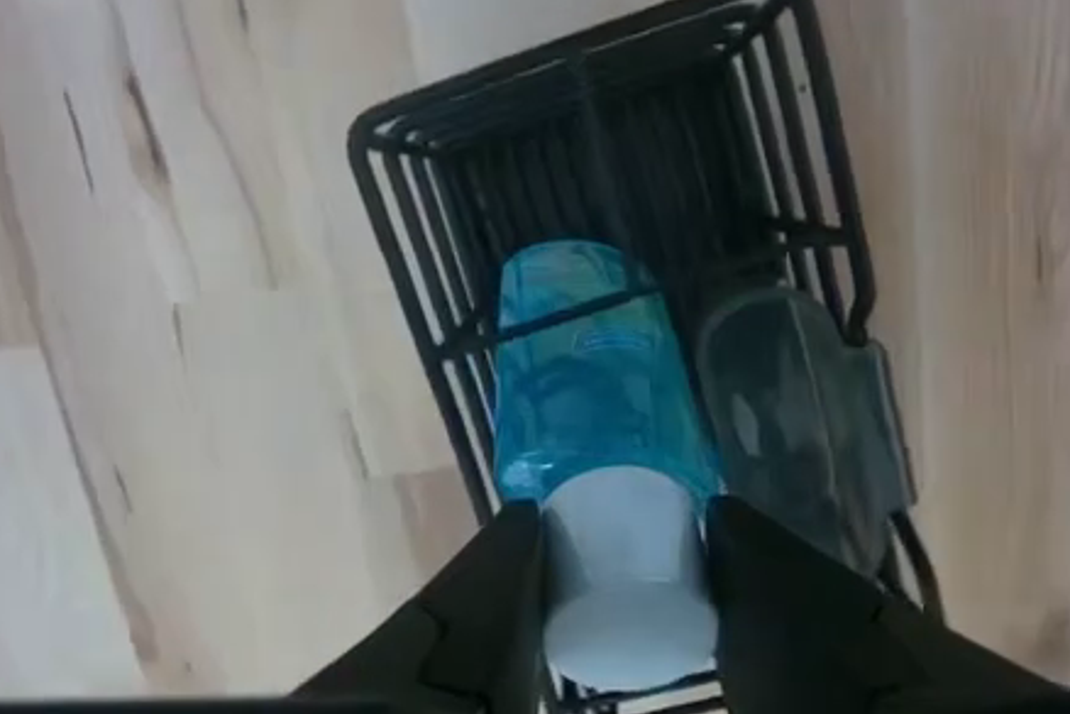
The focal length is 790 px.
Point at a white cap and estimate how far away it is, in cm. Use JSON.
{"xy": [631, 614], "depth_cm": 9.3}
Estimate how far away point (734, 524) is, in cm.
9.5
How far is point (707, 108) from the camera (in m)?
0.205
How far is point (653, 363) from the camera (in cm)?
12.8
